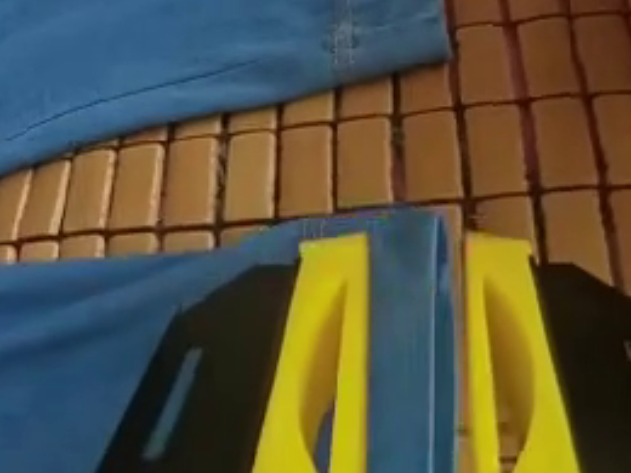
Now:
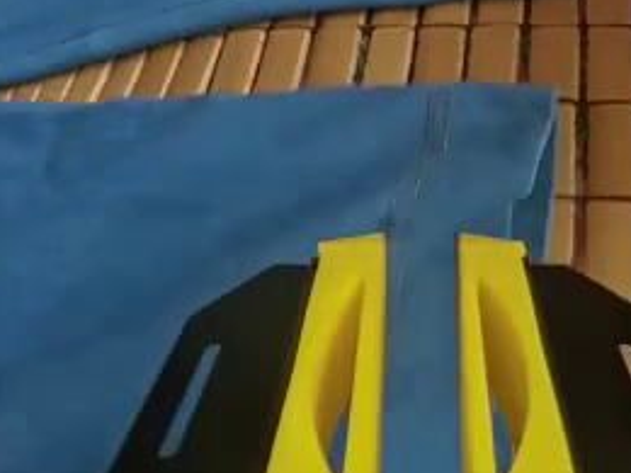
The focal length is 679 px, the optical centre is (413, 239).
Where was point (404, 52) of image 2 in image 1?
[266, 160]
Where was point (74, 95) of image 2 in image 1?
out of view
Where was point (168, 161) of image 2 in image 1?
[29, 311]
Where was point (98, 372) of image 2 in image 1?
out of view
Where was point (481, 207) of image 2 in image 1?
hidden
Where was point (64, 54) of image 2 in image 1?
out of view
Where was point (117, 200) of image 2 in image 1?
out of view
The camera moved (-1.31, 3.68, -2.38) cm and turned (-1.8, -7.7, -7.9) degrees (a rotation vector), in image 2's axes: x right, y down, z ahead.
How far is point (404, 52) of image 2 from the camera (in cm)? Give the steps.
Match in image 1: (266, 160)
Lens distortion: small
Corrected for the turn = (266, 160) rotated by (1.8, 7.7, 7.9) degrees = (372, 127)
Shift in y = 127 - 52 = 75 px
Pixels from centre = 127 - 239 = -112 px
Depth = (focal length × move down - pixels from centre × move ahead) / shift = (679 × 3.68 - (-112) × (-2.38)) / 75 = (2498.72 - 266.56) / 75 = 2232.16 / 75 = 29.8 cm
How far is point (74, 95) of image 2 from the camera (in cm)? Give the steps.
Match in image 1: out of view, so can't triangulate
Depth by eye ≈ 33.5 cm
